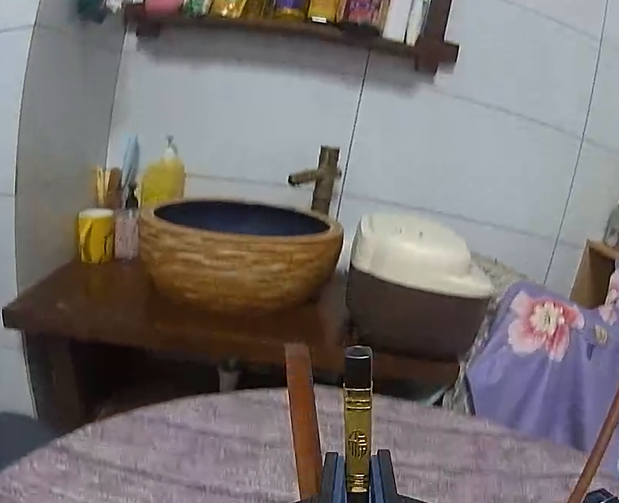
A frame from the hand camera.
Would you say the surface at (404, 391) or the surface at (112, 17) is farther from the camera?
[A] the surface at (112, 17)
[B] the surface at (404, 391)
[A]
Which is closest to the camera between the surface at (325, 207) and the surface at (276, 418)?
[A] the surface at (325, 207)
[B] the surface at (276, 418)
[B]
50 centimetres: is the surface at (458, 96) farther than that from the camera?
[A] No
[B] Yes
[B]
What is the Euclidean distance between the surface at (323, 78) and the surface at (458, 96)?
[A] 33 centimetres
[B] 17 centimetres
[A]
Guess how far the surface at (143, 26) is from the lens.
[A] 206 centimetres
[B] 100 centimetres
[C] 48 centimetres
[B]
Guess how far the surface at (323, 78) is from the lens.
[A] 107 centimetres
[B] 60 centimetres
[A]
